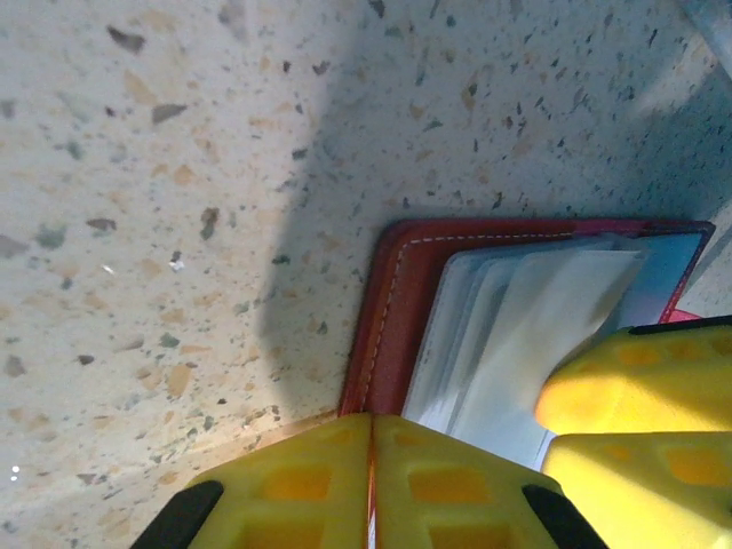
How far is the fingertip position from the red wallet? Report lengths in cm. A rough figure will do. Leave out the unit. 4
